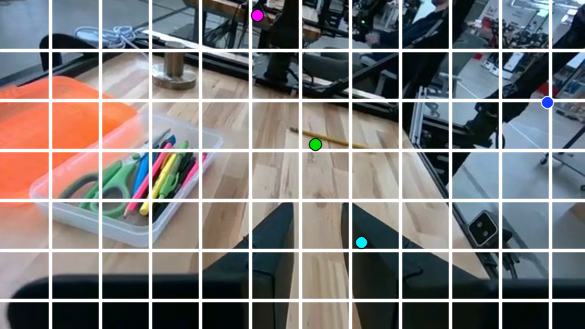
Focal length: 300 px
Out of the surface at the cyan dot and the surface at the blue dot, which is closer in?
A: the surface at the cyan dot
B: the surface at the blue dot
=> A
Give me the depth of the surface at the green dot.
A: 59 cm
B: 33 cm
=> A
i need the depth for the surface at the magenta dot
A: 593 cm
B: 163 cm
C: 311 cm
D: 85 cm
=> B
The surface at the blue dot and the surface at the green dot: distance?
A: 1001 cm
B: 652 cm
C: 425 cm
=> B
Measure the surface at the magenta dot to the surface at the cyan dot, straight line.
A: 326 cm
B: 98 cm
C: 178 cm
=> C
